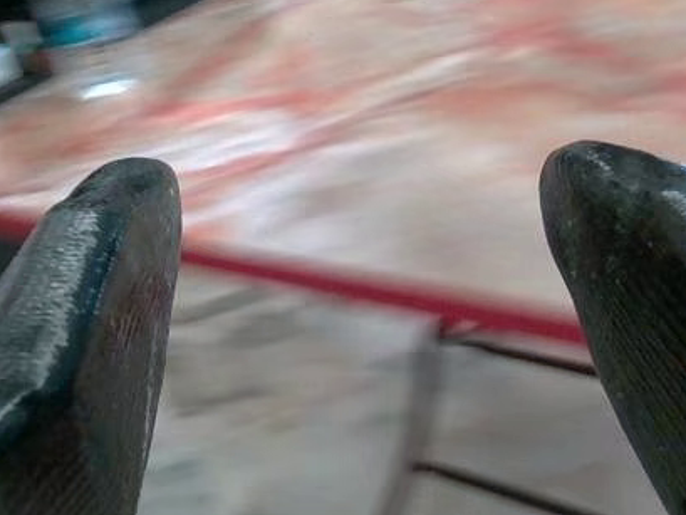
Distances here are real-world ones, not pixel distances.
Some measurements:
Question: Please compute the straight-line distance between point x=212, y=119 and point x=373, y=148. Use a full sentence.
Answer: The distance of point x=212, y=119 from point x=373, y=148 is about 130 mm.

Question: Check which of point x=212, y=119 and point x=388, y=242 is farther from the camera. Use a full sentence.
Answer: Comparing point x=212, y=119 with point x=388, y=242, the object at greater depth is point x=212, y=119.

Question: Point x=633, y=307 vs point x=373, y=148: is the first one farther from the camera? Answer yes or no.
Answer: no

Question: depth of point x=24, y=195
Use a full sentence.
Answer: The estimated depth of point x=24, y=195 from the camera is 400 mm.

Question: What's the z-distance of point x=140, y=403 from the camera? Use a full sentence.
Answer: The camera is separated from point x=140, y=403 by 72 mm.

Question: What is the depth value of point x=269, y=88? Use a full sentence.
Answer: The depth of point x=269, y=88 is 485 mm.

